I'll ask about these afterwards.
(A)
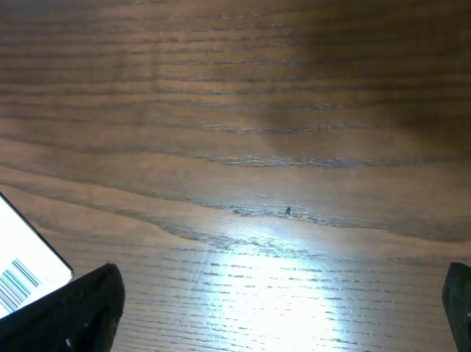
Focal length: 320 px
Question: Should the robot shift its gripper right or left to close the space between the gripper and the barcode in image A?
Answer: Left

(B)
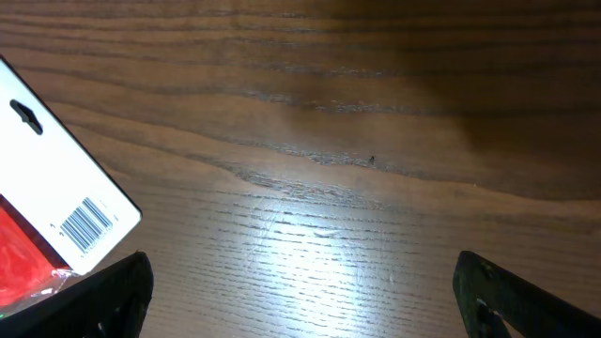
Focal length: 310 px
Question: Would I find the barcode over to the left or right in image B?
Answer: Left

